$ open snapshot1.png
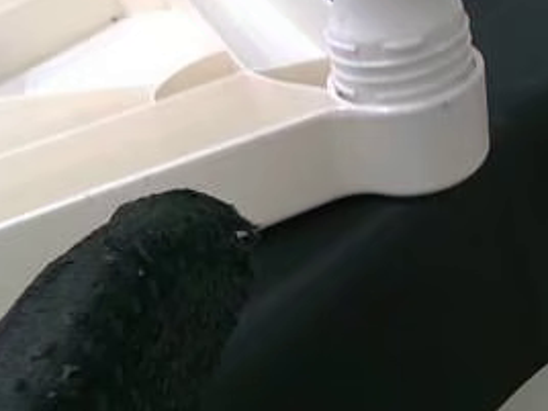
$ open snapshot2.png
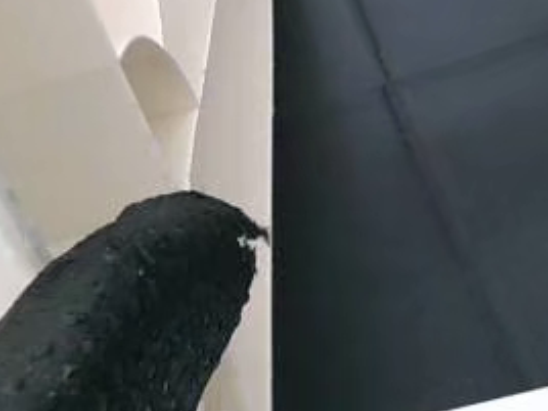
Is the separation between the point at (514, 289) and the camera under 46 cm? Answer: yes
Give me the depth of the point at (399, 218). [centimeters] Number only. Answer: 27.7
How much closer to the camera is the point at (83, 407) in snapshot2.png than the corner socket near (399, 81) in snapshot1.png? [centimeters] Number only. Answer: 23.5
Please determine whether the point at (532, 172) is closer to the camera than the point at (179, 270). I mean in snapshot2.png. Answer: no
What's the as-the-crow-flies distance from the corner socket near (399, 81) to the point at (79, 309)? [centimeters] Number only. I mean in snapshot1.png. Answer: 24.3
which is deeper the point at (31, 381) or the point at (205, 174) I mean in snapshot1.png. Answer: point at (205, 174)
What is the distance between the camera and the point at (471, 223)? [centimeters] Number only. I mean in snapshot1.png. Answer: 33.9
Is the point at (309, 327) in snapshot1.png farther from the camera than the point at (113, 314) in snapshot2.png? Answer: yes
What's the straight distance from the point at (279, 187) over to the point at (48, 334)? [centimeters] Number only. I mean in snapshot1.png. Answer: 24.8
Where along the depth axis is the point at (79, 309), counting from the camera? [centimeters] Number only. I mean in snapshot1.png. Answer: 7.5
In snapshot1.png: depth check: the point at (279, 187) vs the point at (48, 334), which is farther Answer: point at (279, 187)
